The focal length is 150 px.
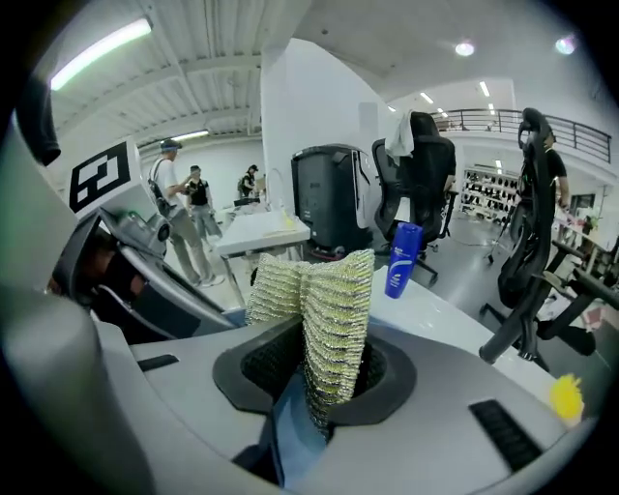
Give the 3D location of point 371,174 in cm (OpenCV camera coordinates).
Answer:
(55.7, -73.1, 133.8)

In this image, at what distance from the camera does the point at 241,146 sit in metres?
3.249

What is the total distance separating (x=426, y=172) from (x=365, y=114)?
5.484 ft

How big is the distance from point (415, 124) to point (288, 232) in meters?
0.931

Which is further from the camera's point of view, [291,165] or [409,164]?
[291,165]

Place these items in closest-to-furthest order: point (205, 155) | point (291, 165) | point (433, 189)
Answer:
point (433, 189) → point (291, 165) → point (205, 155)

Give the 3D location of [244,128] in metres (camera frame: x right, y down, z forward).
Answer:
(-1.841, -3.023, 2.884)

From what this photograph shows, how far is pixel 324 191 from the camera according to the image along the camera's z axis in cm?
117.6

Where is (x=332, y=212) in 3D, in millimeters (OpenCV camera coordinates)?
(134, -297, 1231)

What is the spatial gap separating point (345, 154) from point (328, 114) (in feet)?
2.969

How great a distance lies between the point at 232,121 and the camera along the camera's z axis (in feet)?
7.982

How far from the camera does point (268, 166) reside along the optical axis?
1308mm

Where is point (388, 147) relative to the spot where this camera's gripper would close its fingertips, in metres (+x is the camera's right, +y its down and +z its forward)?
(0.384, -0.576, 0.530)

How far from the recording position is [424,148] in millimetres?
609

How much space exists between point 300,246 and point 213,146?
4.260 metres

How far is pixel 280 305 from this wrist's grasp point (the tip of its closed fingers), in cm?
2.3

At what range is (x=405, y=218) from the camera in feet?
2.833

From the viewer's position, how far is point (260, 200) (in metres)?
1.521

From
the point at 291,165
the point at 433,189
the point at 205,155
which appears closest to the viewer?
the point at 433,189

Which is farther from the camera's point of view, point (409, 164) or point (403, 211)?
point (403, 211)

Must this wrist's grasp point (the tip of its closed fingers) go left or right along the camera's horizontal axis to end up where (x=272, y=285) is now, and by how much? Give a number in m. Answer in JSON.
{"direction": "left", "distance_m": 0.029}

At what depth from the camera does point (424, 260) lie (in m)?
1.302

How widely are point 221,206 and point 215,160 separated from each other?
4.144 feet

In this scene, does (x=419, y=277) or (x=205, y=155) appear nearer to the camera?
(x=419, y=277)

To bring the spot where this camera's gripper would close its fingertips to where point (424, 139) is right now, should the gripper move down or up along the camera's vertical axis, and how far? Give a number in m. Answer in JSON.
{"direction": "up", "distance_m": 0.633}

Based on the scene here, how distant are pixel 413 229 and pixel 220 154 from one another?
181.10 inches

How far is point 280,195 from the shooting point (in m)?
1.452
